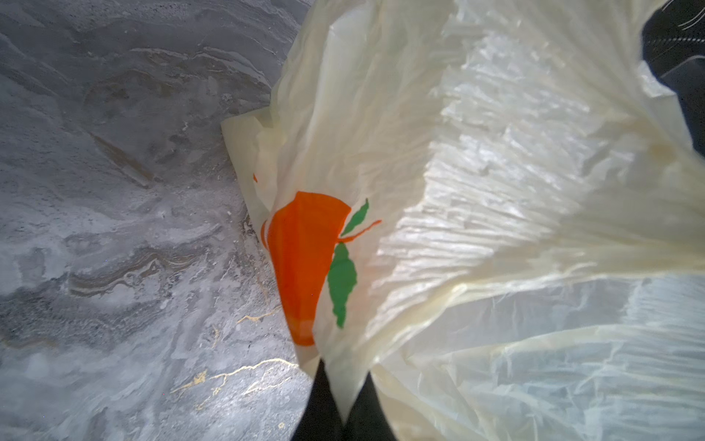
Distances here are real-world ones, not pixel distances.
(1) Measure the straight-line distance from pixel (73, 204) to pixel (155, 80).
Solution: 11.4 cm.
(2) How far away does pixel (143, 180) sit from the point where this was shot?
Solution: 20.6 cm.
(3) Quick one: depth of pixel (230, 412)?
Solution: 22.0 cm.
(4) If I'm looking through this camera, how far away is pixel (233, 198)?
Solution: 24.1 cm.
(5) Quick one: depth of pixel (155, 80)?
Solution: 21.7 cm.
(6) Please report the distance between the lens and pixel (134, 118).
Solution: 20.7 cm.
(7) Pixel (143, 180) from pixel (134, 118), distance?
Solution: 4.9 cm.
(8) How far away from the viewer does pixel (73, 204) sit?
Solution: 18.3 cm.
